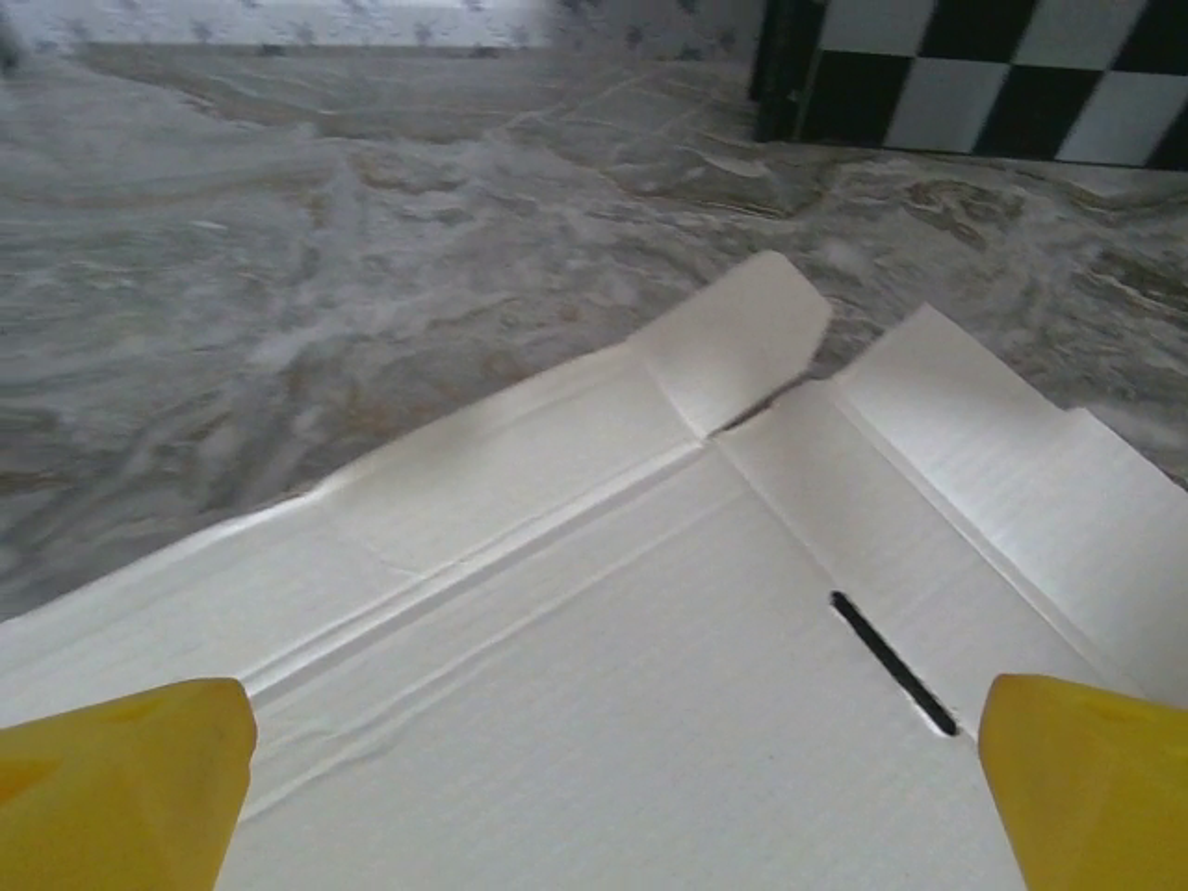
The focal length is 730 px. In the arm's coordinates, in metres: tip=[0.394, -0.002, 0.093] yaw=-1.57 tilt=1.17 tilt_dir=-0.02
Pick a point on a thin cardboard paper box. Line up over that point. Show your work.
Thin cardboard paper box: pixel (542, 650)
Spot straight below the gripper: (596, 855)
Offset right in the picture ≈ -0.014 m
Offset up in the picture ≈ 0.044 m
Picture right, in the arm's axes = (cos(yaw), sin(yaw)) = (cos(-1.57), sin(-1.57)) = (0.001, -1.000)
Picture up, in the arm's axes = (-sin(yaw), cos(yaw)) = (1.000, 0.001)
Move = offset right * picture right + offset up * picture up = -0.014 * (0.001, -1.000) + 0.044 * (1.000, 0.001) = (0.044, 0.014) m
Target = tip + move = (0.394, -0.002) + (0.044, 0.014) = (0.438, 0.012) m
Distance to move = sqrt(0.044^2 + 0.014^2) = 0.046 m
Lined up before moving (within 0.02 m)? 0.046 >= 0.02, so no
